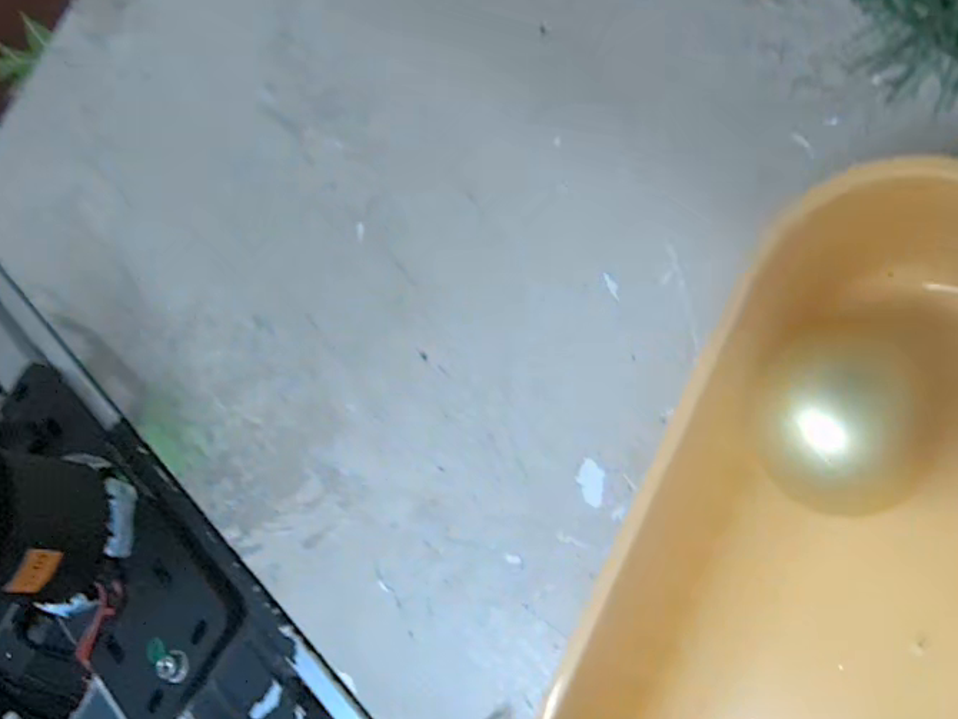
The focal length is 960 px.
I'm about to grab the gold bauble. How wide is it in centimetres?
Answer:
That'd be about 5.0 centimeters.
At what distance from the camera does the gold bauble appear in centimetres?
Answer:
28.4 centimeters or so.
